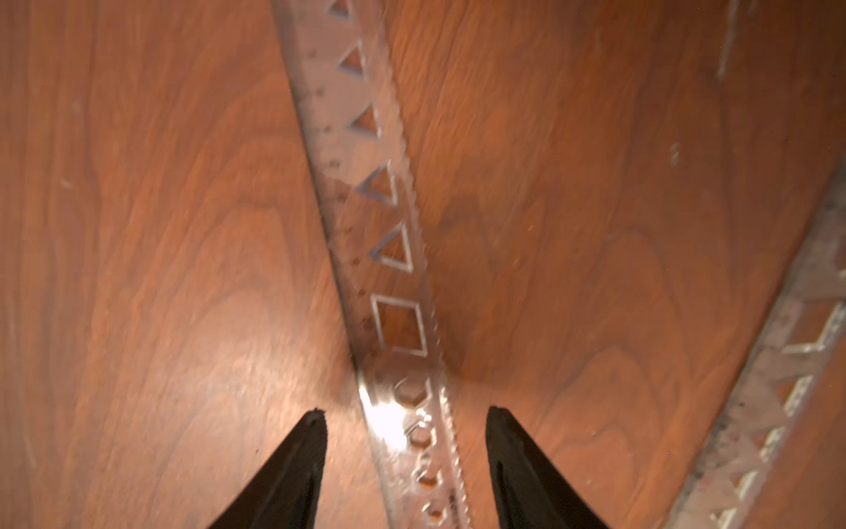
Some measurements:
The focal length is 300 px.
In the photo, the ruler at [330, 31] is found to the left of the gripper.
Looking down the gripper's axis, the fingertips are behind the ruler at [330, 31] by 4.5 cm.
